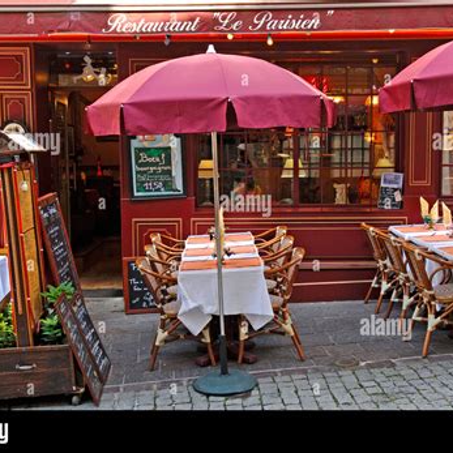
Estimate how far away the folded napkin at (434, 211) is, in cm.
807.0
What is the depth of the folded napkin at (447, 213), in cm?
796.5
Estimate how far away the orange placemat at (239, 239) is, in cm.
784.8
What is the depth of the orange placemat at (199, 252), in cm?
697.5
